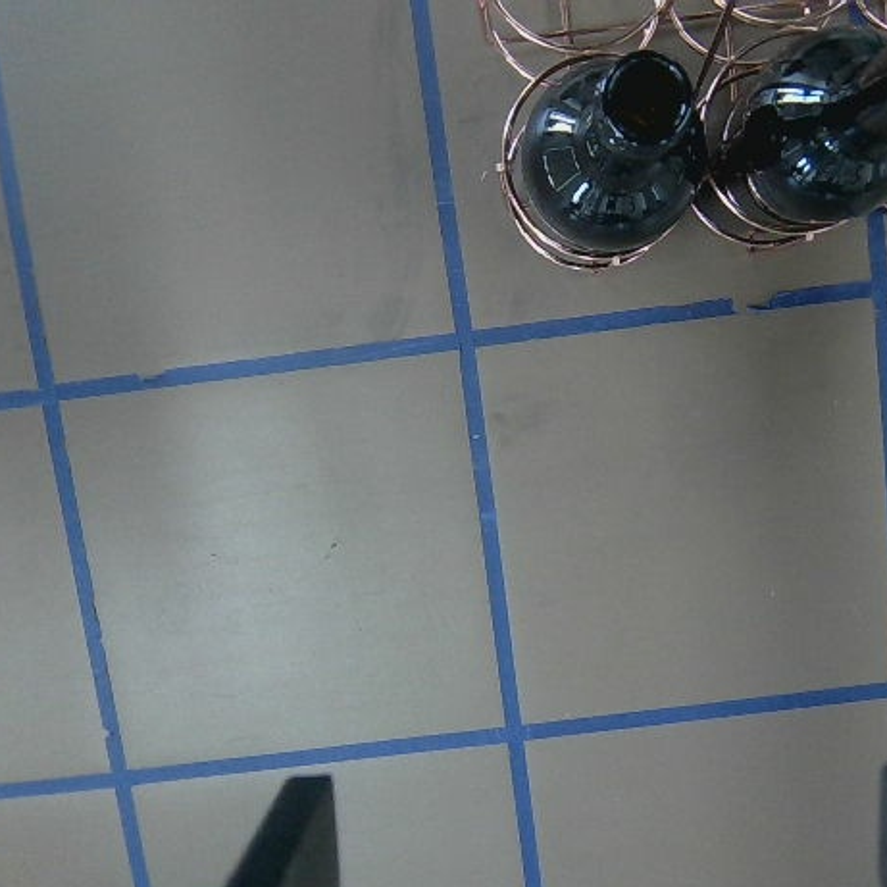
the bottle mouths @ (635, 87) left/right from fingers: 2cm right
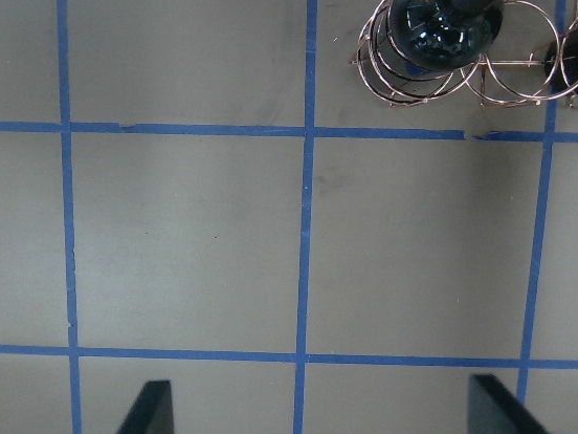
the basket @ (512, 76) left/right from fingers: 21cm right
